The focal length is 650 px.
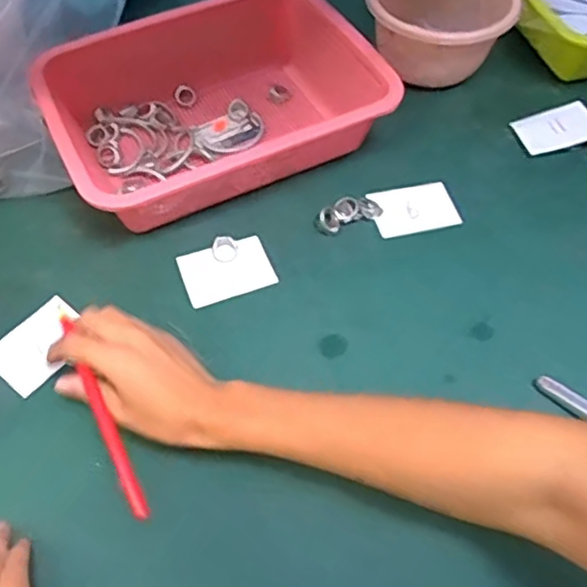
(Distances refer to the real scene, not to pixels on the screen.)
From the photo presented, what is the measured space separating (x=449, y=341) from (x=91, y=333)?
282 millimetres

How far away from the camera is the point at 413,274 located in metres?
0.566

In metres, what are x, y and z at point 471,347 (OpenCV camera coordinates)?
(0.142, 0.042, 0.538)

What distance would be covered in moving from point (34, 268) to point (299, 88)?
0.344 meters

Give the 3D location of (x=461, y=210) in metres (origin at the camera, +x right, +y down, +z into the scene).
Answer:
(0.153, -0.078, 0.605)

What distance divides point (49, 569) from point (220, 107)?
18.12 inches

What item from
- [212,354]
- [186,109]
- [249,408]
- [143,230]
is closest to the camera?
[249,408]

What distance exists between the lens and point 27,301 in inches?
21.21

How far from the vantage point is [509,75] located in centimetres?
69.6

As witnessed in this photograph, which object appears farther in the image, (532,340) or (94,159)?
(94,159)

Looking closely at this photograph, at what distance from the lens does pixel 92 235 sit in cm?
57.5

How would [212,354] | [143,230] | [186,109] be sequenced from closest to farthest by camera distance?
[212,354] < [143,230] < [186,109]

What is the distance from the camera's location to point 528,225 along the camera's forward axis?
0.606 m

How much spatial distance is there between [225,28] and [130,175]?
22.3 centimetres

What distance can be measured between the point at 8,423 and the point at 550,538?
14.55 inches

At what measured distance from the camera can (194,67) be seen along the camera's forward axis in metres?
0.744

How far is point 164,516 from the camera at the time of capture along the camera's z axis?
439 millimetres

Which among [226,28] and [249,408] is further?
[226,28]

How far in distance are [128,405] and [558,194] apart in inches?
17.24

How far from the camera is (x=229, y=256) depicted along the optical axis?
567 mm

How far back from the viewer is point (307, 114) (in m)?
0.667

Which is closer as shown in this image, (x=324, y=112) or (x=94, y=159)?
(x=94, y=159)

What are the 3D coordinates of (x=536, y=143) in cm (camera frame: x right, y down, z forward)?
(23.7, -14.8, 64.3)
